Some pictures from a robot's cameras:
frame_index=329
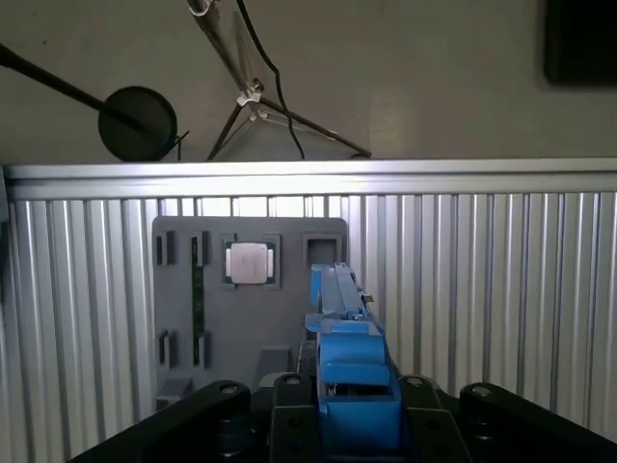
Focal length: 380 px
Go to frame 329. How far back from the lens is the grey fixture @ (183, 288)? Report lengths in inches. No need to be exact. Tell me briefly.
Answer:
16 inches or so.
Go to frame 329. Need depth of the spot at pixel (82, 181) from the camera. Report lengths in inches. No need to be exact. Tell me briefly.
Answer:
Maybe 16 inches.
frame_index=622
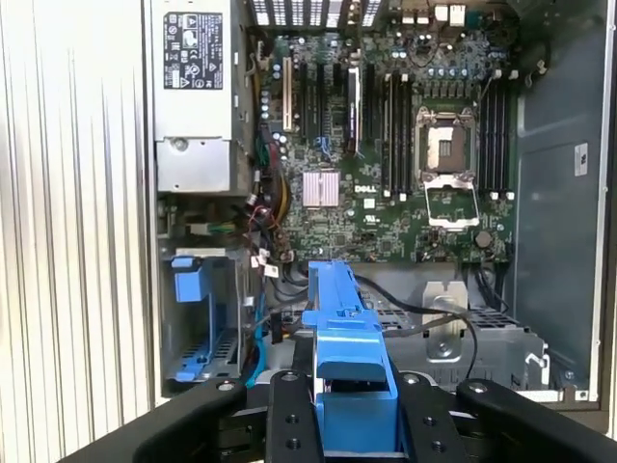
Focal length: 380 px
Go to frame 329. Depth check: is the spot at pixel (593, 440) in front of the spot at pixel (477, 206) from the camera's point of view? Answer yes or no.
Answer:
yes
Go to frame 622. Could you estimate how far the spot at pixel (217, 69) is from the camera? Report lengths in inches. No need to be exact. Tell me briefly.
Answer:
Roughly 13 inches.
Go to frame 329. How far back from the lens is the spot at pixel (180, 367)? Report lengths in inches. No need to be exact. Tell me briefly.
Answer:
Depth: 16 inches.
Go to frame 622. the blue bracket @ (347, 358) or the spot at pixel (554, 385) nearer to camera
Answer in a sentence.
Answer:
The blue bracket @ (347, 358) is closer to the camera.
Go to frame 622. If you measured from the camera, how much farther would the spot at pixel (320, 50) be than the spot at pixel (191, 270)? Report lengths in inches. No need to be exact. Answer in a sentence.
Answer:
The spot at pixel (320, 50) is farther by 5 inches.
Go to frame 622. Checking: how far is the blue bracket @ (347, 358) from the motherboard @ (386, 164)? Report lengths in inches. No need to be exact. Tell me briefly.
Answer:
Roughly 16 inches.
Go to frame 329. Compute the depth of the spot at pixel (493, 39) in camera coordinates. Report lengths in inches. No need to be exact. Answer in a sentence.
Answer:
The spot at pixel (493, 39) sits about 48 inches away.
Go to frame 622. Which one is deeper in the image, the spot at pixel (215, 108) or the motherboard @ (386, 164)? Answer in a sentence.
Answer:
It would be the motherboard @ (386, 164).
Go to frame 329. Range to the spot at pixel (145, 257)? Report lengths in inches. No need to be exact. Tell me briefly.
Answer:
16 inches or so.
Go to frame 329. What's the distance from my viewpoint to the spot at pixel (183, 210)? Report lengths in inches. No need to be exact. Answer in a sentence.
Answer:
I'd say 16 inches.
